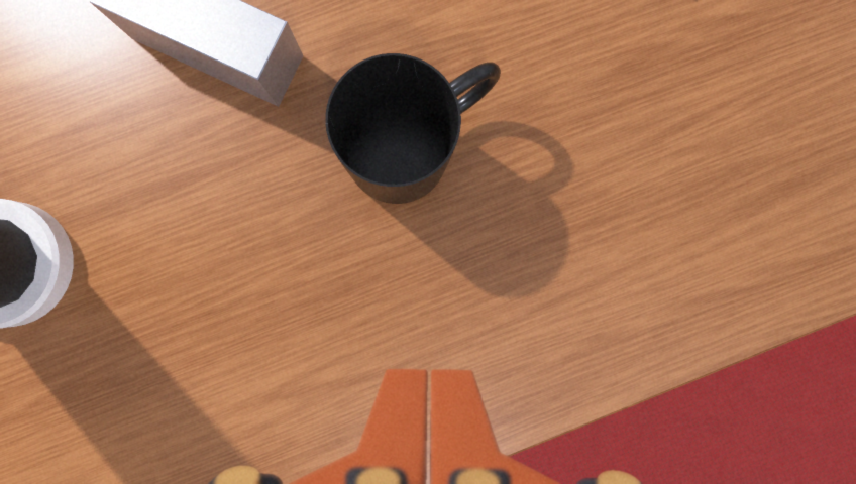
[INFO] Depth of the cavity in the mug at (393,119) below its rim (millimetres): 90 mm
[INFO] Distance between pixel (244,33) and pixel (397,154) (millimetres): 130 mm
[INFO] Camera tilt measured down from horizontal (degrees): 86 deg
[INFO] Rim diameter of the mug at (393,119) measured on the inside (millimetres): 76 mm
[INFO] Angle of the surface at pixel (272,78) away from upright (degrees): 0 deg
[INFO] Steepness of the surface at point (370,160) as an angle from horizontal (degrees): 0 deg
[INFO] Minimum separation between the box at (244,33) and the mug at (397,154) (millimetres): 55 mm
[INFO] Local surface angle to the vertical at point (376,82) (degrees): 1 deg
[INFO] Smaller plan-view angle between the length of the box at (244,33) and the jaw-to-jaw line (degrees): 24 deg
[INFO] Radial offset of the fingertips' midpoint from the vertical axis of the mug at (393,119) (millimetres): 117 mm
